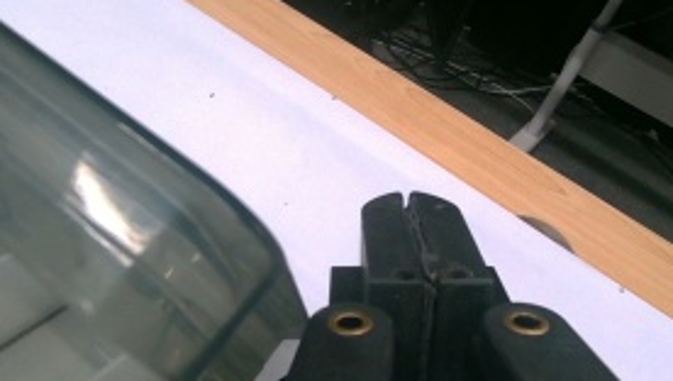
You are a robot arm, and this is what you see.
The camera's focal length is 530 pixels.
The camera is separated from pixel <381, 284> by 78 millimeters.
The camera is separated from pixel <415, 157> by 315 millimeters.
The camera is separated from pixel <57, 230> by 204 millimeters.
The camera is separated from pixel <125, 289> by 197 millimeters.
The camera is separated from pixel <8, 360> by 179 millimeters.
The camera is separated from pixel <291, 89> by 331 millimeters.
